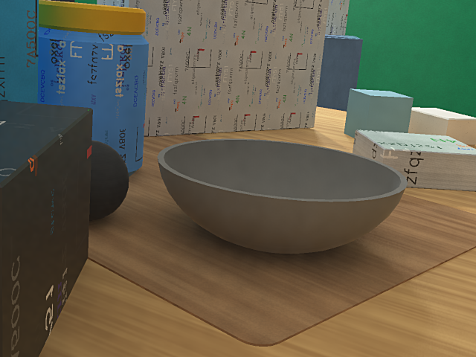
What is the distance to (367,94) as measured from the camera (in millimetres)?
597

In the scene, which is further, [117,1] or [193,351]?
[117,1]

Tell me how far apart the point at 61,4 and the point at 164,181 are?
132mm

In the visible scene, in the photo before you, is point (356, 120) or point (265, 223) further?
point (356, 120)

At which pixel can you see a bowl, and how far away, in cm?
(281,179), 37.1 cm

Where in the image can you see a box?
[422, 158]

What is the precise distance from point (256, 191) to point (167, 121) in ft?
0.646

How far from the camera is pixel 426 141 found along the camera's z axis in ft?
1.583

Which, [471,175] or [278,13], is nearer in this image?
[471,175]

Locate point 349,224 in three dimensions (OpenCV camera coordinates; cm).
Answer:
(4.7, 2.0, 27.6)

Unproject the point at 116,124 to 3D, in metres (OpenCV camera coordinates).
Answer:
(-0.071, -0.032, 0.381)

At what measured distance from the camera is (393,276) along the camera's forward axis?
28.9 centimetres

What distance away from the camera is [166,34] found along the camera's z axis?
1.708 feet

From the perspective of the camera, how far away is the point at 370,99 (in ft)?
1.941

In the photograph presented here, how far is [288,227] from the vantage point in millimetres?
270

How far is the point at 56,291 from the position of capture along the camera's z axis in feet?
0.716

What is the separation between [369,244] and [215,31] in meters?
0.284

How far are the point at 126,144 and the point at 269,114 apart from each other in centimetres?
24.3

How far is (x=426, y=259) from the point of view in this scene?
314 millimetres
